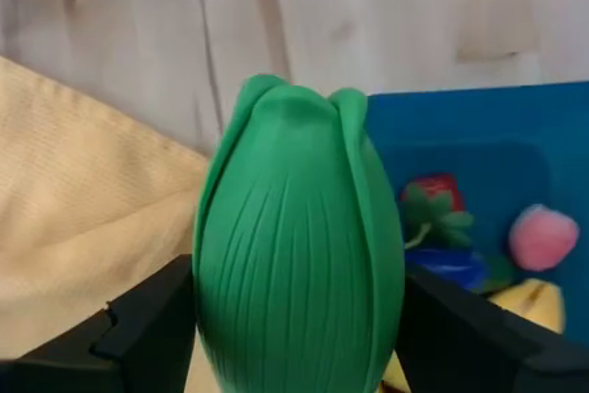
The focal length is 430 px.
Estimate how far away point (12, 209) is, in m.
0.255
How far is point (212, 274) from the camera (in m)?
0.084
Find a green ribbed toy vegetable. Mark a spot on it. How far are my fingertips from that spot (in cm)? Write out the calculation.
Where the fingertips would meet: pixel (290, 274), depth ≈ 11.0 cm
Green ribbed toy vegetable: pixel (300, 249), depth ≈ 7.6 cm
Ahead = object depth − fingertip depth = 7.6 − 11.0 = -3.4 cm
Right of the fingertips ≈ -0.1 cm
Down from the fingertips ≈ -1.0 cm
Total distance = √(ahead² + right² + down²) = √((-3.4)² + (-0.1)² + (-1.0)²) = 3.5 cm
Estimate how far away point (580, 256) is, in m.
0.213
